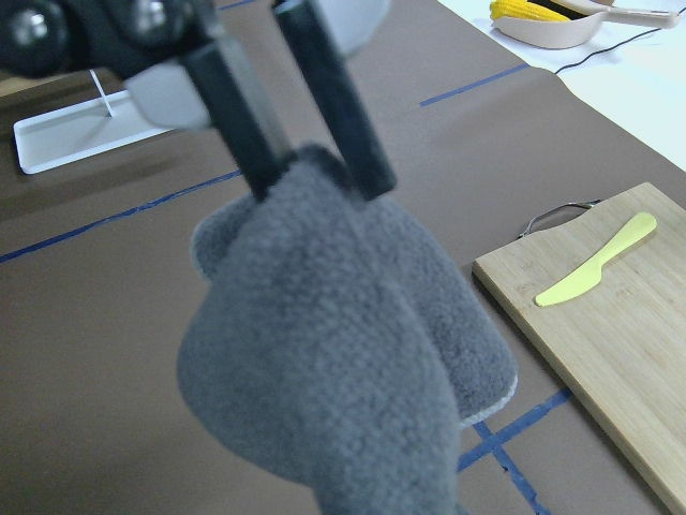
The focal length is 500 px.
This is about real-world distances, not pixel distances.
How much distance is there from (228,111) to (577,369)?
383mm

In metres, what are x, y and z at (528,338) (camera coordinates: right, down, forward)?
(0.167, 0.075, 0.449)

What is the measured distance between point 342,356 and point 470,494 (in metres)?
0.295

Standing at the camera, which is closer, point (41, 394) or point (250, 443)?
point (250, 443)

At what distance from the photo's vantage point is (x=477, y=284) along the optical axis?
1.606 feet

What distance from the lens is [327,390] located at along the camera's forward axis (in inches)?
5.35

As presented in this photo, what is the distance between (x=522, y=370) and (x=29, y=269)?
497 millimetres

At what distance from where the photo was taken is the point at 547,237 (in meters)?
0.502

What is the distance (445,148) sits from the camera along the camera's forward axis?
616 mm

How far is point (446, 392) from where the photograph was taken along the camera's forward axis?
0.481 feet

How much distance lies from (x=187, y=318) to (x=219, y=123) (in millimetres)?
365

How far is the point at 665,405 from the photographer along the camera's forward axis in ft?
1.296

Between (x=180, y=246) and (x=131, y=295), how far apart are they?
0.072 m

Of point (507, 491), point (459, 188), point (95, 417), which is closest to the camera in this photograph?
point (507, 491)

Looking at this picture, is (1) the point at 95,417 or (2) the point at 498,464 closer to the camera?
(2) the point at 498,464

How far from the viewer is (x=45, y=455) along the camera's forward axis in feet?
1.303

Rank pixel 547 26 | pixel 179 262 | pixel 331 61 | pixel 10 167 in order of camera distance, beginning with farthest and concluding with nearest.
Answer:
pixel 547 26, pixel 10 167, pixel 179 262, pixel 331 61

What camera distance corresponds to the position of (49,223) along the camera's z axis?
554mm

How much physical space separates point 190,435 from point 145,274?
0.595ft

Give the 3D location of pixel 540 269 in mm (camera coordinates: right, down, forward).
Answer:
(190, 14, 479)

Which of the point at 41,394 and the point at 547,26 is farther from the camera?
the point at 547,26

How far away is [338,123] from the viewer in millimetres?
145

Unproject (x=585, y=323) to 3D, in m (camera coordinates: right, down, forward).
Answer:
(0.216, 0.060, 0.442)
